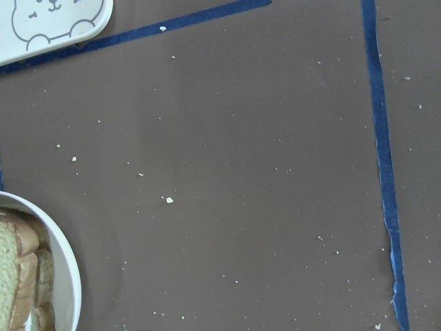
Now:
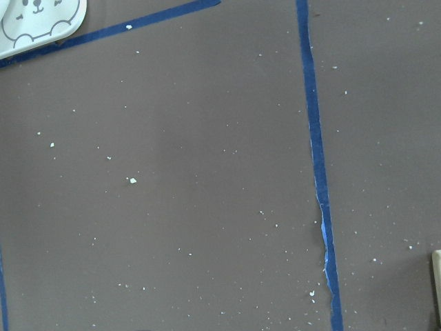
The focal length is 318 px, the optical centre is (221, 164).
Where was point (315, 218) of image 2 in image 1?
[382, 245]
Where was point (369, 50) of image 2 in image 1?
out of view
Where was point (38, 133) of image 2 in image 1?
[58, 146]
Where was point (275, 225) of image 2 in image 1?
[336, 252]
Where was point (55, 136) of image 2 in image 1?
[77, 149]
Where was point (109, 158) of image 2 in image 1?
[141, 174]
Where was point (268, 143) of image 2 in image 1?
[328, 161]
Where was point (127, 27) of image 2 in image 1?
[161, 28]
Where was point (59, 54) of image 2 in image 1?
[81, 58]
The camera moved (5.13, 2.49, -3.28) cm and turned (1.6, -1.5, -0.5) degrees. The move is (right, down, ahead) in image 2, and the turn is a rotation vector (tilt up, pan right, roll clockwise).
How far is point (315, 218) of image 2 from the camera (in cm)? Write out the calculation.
Match in image 1: (382, 245)
Lens distortion: small
With the camera's turn undone = (382, 245) rotated by (-1.6, 1.5, 0.5) degrees = (393, 257)
Disparity in x = 393 − 315 = 78 px
Pixels from centre = 393 − 221 = 172 px
Depth = (focal length × move right − pixels from centre × move ahead) ÷ disparity = (318 × 5.13 − 172 × (-3.28)) ÷ 78 = (1631.34 − (-564.16)) ÷ 78 = 2195.5 ÷ 78 = 28.1 cm
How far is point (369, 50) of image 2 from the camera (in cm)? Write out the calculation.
Match in image 1: out of view, so can't triangulate
Depth by eye ≈ 26.3 cm
